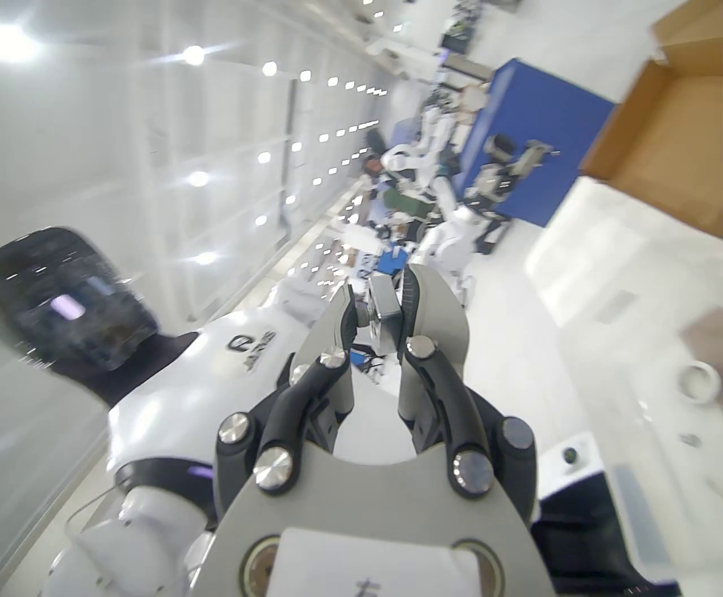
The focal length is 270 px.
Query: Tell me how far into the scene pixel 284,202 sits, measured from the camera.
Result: 557.7 cm.
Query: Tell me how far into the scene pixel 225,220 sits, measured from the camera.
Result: 420.8 cm.
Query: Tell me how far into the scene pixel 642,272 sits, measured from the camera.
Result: 32.9 cm.
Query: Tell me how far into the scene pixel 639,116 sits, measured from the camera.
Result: 46.4 cm.
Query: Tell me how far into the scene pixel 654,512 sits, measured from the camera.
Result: 27.8 cm.
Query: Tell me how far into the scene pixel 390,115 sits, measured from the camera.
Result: 683.5 cm.
